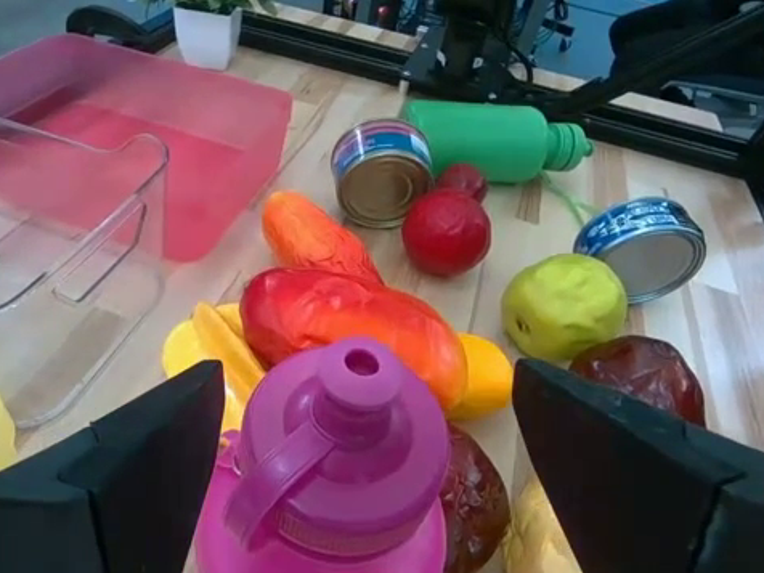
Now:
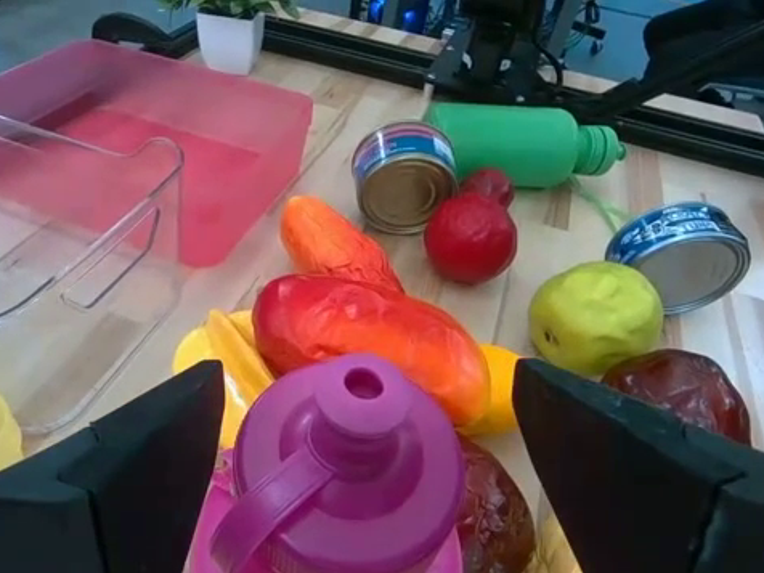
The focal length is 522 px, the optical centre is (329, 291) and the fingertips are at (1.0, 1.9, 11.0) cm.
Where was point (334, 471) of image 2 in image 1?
[335, 441]
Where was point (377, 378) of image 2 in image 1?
[373, 358]
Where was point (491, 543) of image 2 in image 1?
[470, 517]
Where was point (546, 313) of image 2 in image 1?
[519, 303]
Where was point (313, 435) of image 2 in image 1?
[316, 410]
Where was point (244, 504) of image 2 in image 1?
[255, 475]
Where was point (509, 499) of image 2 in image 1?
[486, 477]
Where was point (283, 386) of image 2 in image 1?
[283, 368]
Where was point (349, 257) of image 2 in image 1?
[330, 251]
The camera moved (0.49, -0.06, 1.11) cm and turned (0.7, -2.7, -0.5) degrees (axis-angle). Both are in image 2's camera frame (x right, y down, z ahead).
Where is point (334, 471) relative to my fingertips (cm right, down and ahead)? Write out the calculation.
Same point in image 1: (335, 441)
Lens distortion: small
With the camera's turn undone = (335, 441) rotated by (-0.7, 2.7, 0.5) degrees = (358, 448)
Shift in x = 358 - 334 = 24 px
Pixels from centre = 358 - 329 = 29 px
Depth = (focal length * move right - pixels from centre * move ahead) / shift = (522 * 0.49 - 29 * 1.11) / 24 = (255.78 - 32.19) / 24 = 223.59 / 24 = 9.3 cm
Right of the camera = (x - centre x) * depth / focal length = (334 - 329) * 9.3 / 522 = 0.1 cm
Down from the camera = (y - centre y) * depth / focal length = (471 - 291) * 9.3 / 522 = 3.2 cm
From the fingertips = (right, down, depth) - fingertips = (0.1, 3.2, 9.3) - (1.0, 1.9, 11.0) = (-0.9, 1.3, -1.7) cm
Is that point where the fingertips would close? yes
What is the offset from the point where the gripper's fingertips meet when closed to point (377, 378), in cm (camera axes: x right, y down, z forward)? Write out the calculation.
Same point in image 1: (373, 358)
Lens distortion: small
With the camera's turn undone = (373, 358) rotated by (-0.7, 2.7, 0.5) degrees = (397, 365)
Shift in x = 397 - 377 = 20 px
Pixels from centre = 397 - 329 = 68 px
Depth = (focal length * move right - pixels from centre * move ahead) / shift = (522 * 0.49 - 68 * 1.11) / 20 = (255.78 - 75.48) / 20 = 180.3 / 20 = 9.0 cm
Right of the camera = (x - centre x) * depth / focal length = (377 - 329) * 9.0 / 522 = 0.8 cm
Down from the camera = (y - centre y) * depth / focal length = (378 - 291) * 9.0 / 522 = 1.5 cm
From the fingertips = (right, down, depth) - fingertips = (0.8, 1.5, 9.0) - (1.0, 1.9, 11.0) = (-0.2, -0.4, -2.0) cm
Is that point where the fingertips would close? maybe
